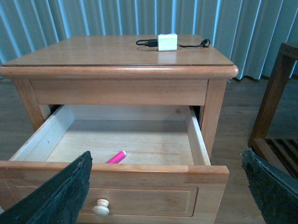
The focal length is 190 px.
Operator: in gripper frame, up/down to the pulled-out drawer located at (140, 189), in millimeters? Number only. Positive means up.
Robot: -165
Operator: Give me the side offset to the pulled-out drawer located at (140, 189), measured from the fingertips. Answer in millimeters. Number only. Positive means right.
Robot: -22
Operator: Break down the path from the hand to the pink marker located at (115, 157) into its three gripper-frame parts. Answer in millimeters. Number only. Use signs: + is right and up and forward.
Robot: [-83, -216, 229]
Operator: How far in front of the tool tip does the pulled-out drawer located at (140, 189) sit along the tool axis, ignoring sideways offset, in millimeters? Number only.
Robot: 107
